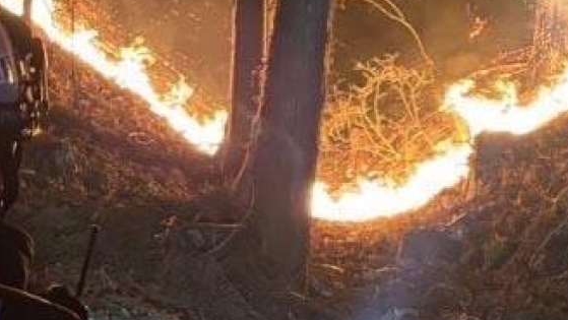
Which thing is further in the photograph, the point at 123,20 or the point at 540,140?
the point at 123,20

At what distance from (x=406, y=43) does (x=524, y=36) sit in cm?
536

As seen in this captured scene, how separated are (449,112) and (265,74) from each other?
4.72 meters

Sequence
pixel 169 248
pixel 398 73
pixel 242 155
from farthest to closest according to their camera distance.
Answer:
pixel 398 73
pixel 242 155
pixel 169 248

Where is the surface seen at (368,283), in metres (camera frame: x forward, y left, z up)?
(10.27, -0.71, -1.05)

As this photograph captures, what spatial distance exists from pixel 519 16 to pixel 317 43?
13962 mm

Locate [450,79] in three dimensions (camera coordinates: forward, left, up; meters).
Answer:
(18.37, -2.49, 1.21)

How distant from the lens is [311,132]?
32.6ft

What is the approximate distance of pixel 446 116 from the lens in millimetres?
14372

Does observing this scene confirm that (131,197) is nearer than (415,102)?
Yes

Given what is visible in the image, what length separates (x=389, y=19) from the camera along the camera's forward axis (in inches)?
1081

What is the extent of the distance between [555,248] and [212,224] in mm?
2760

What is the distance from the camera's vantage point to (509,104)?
1399 centimetres

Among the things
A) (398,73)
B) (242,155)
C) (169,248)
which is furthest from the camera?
(398,73)

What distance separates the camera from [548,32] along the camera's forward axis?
15.1 m

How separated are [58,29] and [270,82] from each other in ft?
18.5

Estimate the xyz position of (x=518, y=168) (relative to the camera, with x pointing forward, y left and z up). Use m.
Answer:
(11.88, -2.25, -0.08)

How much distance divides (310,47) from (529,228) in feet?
7.99

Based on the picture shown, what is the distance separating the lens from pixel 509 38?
70.3 feet

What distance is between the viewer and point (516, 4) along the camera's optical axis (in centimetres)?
2494

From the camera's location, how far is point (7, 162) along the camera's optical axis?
2485 mm

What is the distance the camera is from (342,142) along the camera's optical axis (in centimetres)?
1442

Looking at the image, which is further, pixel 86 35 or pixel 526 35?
pixel 526 35
